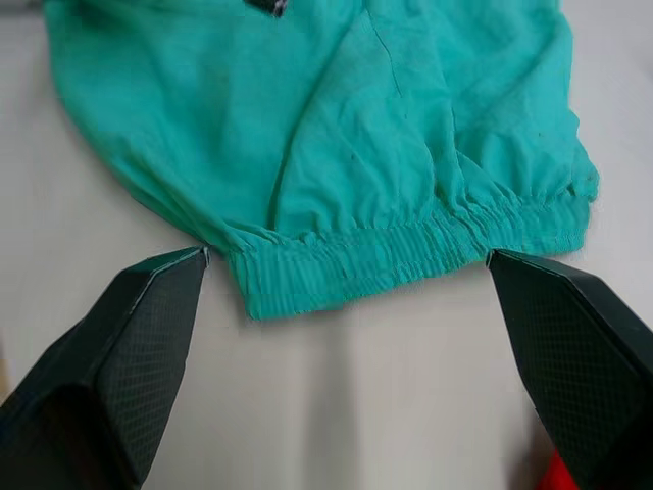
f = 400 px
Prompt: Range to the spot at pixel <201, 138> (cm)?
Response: 19.2 centimeters

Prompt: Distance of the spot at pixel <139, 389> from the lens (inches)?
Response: 2.5 inches

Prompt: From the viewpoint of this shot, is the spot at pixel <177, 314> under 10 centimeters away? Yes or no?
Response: yes

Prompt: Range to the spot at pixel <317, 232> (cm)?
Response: 16.8 centimeters

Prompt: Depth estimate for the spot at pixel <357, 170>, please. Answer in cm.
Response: 17.9 centimeters

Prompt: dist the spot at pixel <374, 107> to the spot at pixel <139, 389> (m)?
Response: 0.171 meters

